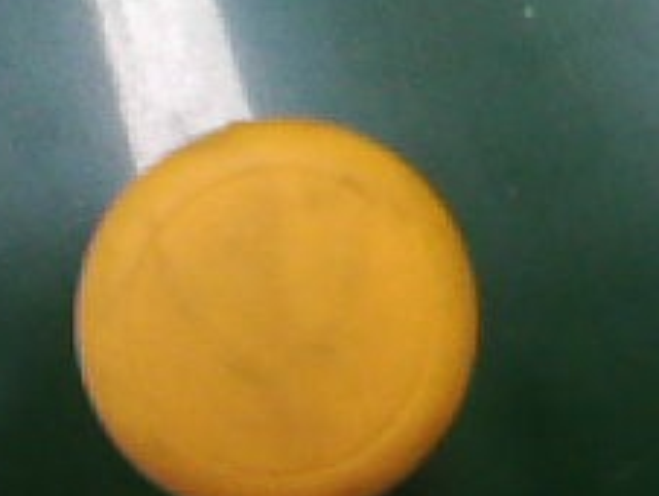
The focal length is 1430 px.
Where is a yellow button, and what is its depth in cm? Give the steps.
Location: (272, 299)
Edges: (77, 320), (476, 320)
Span in pixels = 476 - 77 = 399 px
True span ≈ 3.9 cm
Distance = focal length × true span / span in pixels = 1430 × 3.9 / 399 = 14.0 cm
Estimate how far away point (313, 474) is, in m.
0.135
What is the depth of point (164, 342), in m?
0.136
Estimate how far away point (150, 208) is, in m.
0.139
